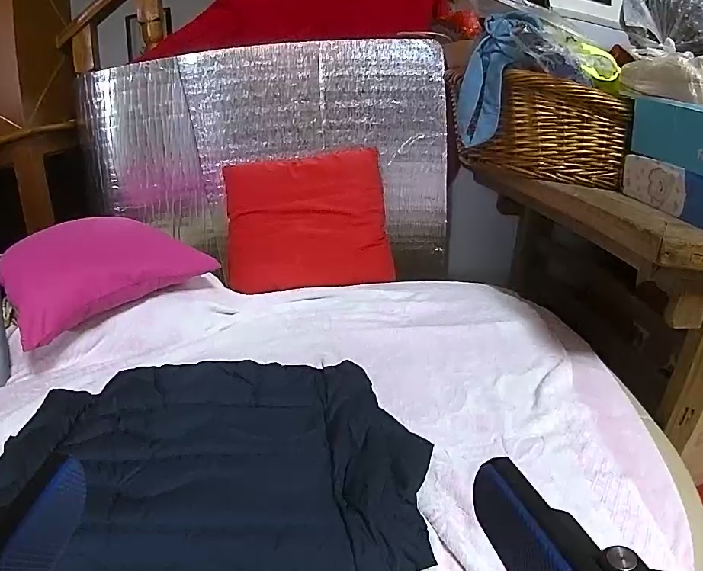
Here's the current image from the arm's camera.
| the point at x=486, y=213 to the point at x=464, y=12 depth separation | 43.7 centimetres |
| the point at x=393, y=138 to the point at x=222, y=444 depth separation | 71.6 centimetres |
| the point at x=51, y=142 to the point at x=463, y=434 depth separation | 42.7 centimetres |
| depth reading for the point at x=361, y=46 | 108.0 centimetres |
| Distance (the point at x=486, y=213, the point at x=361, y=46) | 56.7 centimetres |
